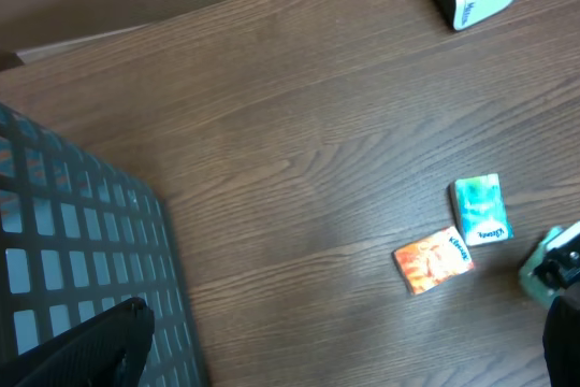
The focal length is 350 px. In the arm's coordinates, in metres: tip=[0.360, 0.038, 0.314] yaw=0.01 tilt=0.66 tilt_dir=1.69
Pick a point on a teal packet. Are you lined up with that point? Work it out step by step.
Teal packet: at (482, 224)
Where the gripper would land if it went straight down: (359, 276)
Offset right in the picture ~ 0.134 m
Offset up in the picture ~ 0.058 m
Picture right, in the arm's axes = (cos(yaw), sin(yaw)) = (cos(0.01), sin(0.01)) = (1.000, 0.010)
Picture up, in the arm's axes = (-sin(yaw), cos(yaw)) = (-0.010, 1.000)
Move = offset right * picture right + offset up * picture up = 0.134 * (1.000, 0.010) + 0.058 * (-0.010, 1.000) = (0.133, 0.059) m
New position = tip + move = (0.360, 0.038) + (0.133, 0.059) = (0.493, 0.097) m
Distance to move = sqrt(0.133**2 + 0.059**2) = 0.145 m
Lined up (within 0.02 m)? 0.145 >= 0.02, so no
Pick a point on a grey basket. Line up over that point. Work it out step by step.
Grey basket: at (84, 248)
Where the gripper would land if it went straight down: (359, 276)
Offset right in the picture ~ -0.198 m
Offset up in the picture ~ 0.023 m
Picture right, in the arm's axes = (cos(yaw), sin(yaw)) = (cos(0.01), sin(0.01)) = (1.000, 0.010)
Picture up, in the arm's axes = (-sin(yaw), cos(yaw)) = (-0.010, 1.000)
Move = offset right * picture right + offset up * picture up = -0.198 * (1.000, 0.010) + 0.023 * (-0.010, 1.000) = (-0.198, 0.021) m
New position = tip + move = (0.360, 0.038) + (-0.198, 0.021) = (0.162, 0.059) m
Distance to move = sqrt((-0.198)**2 + 0.021**2) = 0.199 m
Lined up before moving (within 0.02 m)? 0.199 >= 0.02, so no
